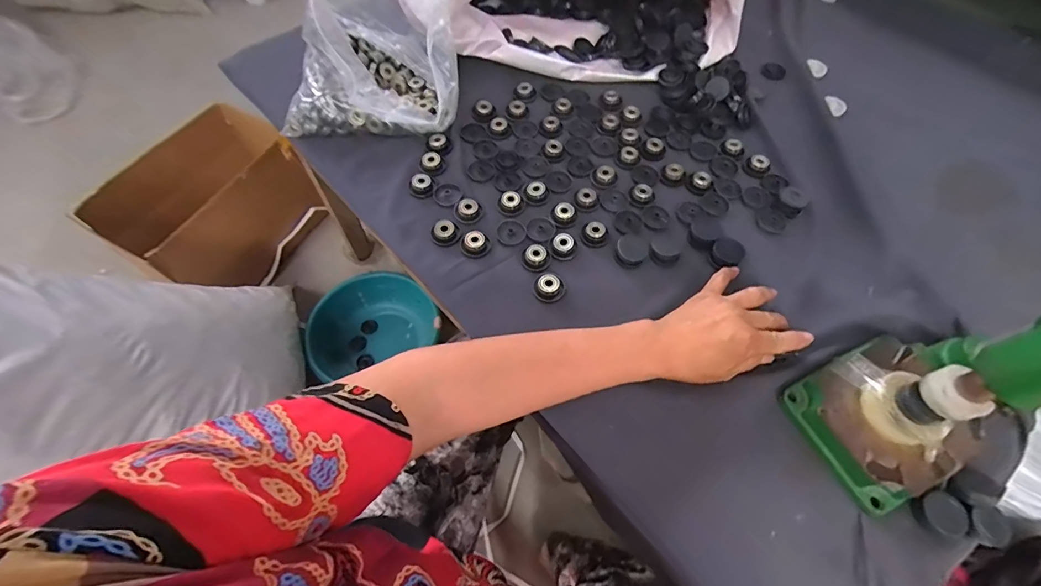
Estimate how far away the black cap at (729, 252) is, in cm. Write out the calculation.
Opposite edges: (709, 252), (745, 252)
Actual span: about 4.0 cm
Span in the image = 745 - 709 = 36 px
Focal length: about 440 px
Distance from the camera = focal length * actual span / span in the image = 440 * 4.0 / 36 = 48.9 cm
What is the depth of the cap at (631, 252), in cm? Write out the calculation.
Opposite edges: (614, 250), (649, 250)
Actual span: about 3.7 cm
Span in the image = 649 - 614 = 35 px
Distance from the camera = focal length * actual span / span in the image = 440 * 3.7 / 35 = 46.5 cm
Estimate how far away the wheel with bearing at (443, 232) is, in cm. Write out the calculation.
Opposite edges: (431, 232), (459, 232)
Actual span: about 3.1 cm
Span in the image = 459 - 431 = 28 px
Distance from the camera = focal length * actual span / span in the image = 440 * 3.1 / 28 = 48.7 cm
